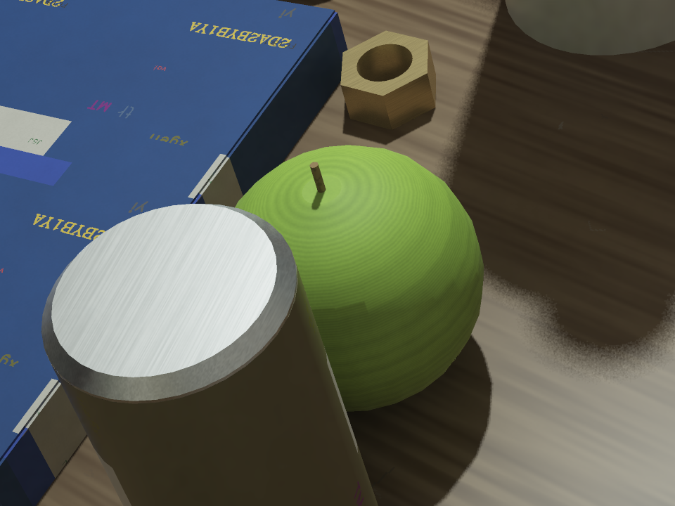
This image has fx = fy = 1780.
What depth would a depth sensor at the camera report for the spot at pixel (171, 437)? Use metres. roughly 0.431 m
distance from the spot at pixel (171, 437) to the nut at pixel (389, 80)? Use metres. roughly 0.244 m
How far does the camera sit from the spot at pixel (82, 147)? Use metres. roughly 0.638 m
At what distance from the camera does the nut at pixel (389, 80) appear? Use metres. roughly 0.642 m
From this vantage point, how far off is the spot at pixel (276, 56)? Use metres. roughly 0.650 m
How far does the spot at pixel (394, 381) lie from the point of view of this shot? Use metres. roughly 0.523 m
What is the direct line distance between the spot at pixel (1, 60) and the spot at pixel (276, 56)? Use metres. roughly 0.113 m
